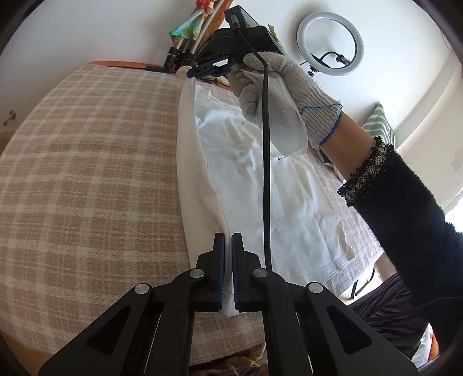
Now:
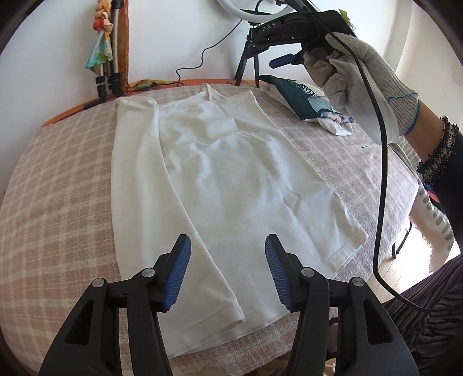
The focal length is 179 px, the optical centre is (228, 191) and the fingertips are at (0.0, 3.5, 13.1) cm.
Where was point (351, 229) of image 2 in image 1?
[347, 247]
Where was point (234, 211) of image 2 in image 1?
[289, 210]
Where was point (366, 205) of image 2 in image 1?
[354, 237]
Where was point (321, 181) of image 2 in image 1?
[333, 210]
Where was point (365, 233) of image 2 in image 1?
[354, 253]
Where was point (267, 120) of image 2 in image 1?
[305, 155]
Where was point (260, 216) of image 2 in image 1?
[303, 220]
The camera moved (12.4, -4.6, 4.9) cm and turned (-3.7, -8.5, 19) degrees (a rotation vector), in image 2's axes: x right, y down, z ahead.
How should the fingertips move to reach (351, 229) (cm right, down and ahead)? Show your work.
In image 1: (347, 247)
Lens distortion: too large to triangulate
Depth ≈ 19.8 cm
Right of the camera ≈ 17.0 cm
Down from the camera ≈ 5.2 cm
From the fingertips = (right, down, depth) - fingertips = (17.0, 5.2, 19.8) - (0.0, 3.5, 13.1) = (17.0, 1.7, 6.7) cm
Between the fingers? no
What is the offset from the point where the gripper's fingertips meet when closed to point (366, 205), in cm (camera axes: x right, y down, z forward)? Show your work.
In image 1: (354, 237)
Lens distortion: too large to triangulate
Depth ≈ 23.7 cm
Right of the camera ≈ 23.6 cm
Down from the camera ≈ 2.3 cm
From the fingertips = (right, down, depth) - fingertips = (23.6, 2.3, 23.7) - (0.0, 3.5, 13.1) = (23.6, -1.2, 10.6) cm
Between the fingers? no
